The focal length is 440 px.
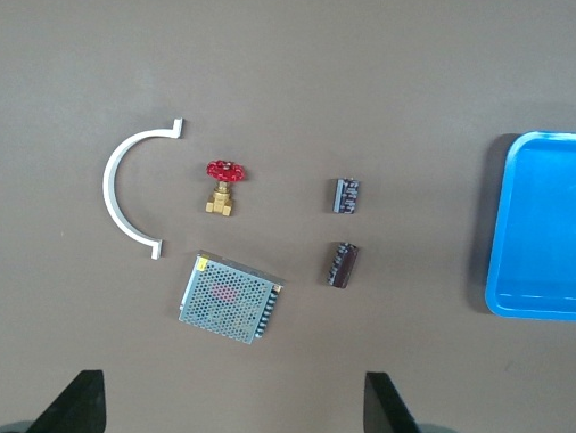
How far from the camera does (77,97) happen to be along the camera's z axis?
1.973ft

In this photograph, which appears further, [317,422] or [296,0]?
[317,422]

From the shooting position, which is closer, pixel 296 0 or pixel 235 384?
pixel 296 0

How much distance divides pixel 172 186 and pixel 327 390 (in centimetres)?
39.4

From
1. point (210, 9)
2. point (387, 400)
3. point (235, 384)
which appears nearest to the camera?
point (387, 400)

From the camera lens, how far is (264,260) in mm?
651

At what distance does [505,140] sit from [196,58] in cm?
44.9

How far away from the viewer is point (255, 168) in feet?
2.067

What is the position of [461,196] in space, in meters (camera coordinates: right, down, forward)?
(0.250, -0.028, 0.653)

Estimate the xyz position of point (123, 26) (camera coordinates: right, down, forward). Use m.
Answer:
(-0.224, -0.258, 0.592)

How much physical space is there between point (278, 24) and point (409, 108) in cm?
21.4

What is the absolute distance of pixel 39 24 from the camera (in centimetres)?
58.5

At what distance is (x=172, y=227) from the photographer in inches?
25.04

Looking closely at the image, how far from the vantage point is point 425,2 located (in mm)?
611

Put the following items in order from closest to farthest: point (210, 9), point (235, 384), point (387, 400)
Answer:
point (387, 400) → point (210, 9) → point (235, 384)

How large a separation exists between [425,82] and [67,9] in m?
0.498

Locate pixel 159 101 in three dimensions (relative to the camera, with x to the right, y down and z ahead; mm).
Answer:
(-179, -159, 609)

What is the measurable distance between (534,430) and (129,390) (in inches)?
25.65

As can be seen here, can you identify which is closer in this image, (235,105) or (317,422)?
(235,105)

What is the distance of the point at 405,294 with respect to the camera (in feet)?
2.202

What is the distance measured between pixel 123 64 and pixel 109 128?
0.292 feet

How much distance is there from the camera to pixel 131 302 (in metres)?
0.650

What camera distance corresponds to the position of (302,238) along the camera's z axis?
650 millimetres
